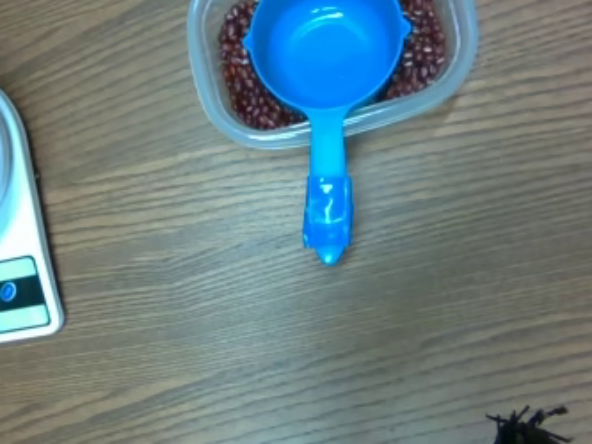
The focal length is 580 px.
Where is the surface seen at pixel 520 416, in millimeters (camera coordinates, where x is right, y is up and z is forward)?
(147, -131, 405)

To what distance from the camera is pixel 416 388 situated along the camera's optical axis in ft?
1.344

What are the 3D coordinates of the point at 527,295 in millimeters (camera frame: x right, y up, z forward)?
(150, -49, 405)

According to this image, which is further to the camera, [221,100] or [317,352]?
[317,352]

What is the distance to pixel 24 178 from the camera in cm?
40.3

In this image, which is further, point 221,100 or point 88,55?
point 88,55

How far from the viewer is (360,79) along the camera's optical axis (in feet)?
1.197

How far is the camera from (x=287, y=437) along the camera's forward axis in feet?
1.363

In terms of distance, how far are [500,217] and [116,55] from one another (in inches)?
11.58

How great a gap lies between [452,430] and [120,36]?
368mm

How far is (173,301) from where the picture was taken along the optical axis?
42.0 cm

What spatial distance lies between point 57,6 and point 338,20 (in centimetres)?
21.5

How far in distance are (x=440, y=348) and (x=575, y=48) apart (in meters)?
0.213

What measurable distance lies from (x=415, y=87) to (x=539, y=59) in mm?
99

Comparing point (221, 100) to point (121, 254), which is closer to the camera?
point (221, 100)

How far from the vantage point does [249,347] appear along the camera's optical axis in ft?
1.367

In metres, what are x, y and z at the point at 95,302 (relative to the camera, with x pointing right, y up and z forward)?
(-0.154, -0.062, 0.424)

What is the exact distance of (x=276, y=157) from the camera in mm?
414

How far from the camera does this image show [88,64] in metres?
0.421

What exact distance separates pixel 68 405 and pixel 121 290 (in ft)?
0.339

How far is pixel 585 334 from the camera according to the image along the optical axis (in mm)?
403
